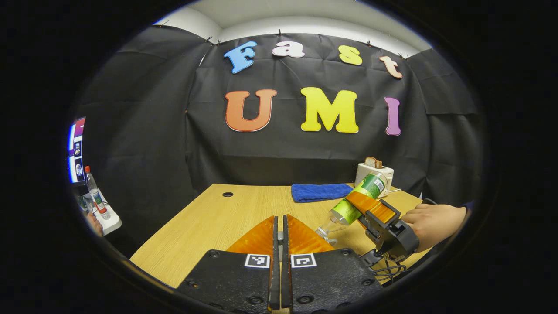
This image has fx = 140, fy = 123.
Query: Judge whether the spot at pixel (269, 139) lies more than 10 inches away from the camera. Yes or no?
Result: yes
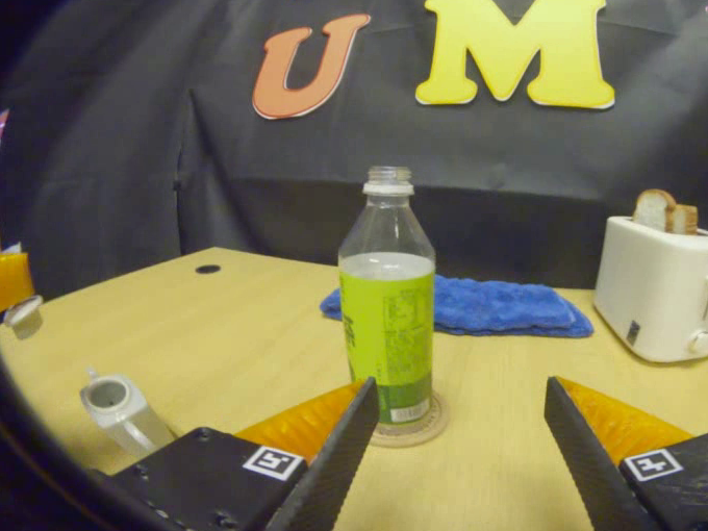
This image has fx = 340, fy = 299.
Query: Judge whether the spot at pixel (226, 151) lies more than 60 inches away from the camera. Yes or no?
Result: no
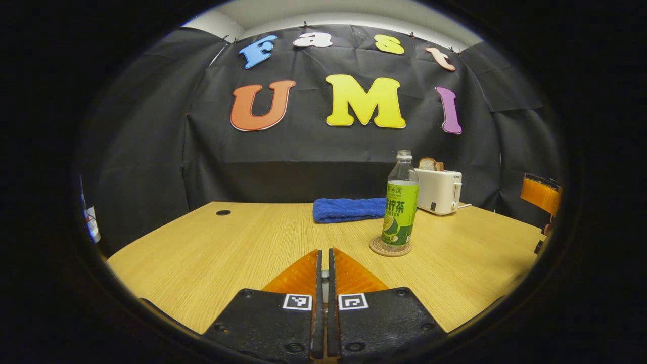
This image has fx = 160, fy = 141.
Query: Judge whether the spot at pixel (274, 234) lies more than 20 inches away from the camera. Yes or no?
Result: no
